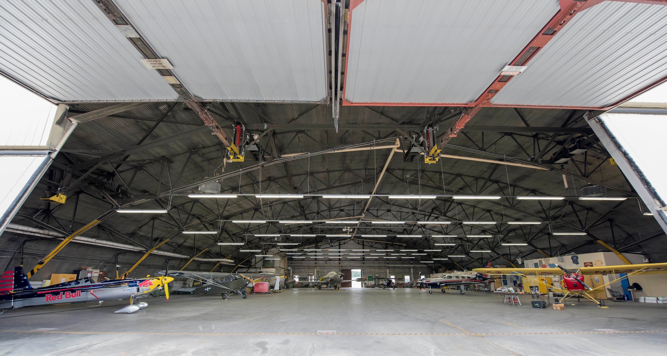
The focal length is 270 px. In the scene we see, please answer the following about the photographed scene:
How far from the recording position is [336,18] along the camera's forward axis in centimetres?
501

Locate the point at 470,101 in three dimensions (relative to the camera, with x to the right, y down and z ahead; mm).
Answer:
(3338, -1867, 6680)

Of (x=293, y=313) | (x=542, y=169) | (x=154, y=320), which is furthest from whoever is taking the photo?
(x=542, y=169)

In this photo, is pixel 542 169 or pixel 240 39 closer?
pixel 240 39

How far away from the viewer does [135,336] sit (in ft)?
21.0

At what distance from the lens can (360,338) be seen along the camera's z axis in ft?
20.4

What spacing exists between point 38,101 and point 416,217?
84.4ft

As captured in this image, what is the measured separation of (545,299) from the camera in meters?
17.2

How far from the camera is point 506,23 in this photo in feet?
14.5

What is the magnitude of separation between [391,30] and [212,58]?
335 centimetres

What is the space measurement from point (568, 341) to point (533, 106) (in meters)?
5.40

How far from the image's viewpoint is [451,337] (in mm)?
6262

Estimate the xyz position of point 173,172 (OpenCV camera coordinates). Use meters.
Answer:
(-8.55, -0.29, 14.64)

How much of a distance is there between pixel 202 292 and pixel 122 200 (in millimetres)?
11507

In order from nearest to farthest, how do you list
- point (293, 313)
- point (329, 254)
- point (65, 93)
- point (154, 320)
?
point (65, 93) < point (154, 320) < point (293, 313) < point (329, 254)

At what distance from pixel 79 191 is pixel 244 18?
50.1ft

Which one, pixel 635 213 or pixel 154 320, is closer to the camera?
pixel 154 320

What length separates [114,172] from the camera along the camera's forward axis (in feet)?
43.3

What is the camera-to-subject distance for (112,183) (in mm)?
13742

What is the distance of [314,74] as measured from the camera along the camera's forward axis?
18.6ft

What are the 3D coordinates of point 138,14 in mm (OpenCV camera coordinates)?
(-3021, -2542, 4242)

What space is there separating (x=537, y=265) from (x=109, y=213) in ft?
112
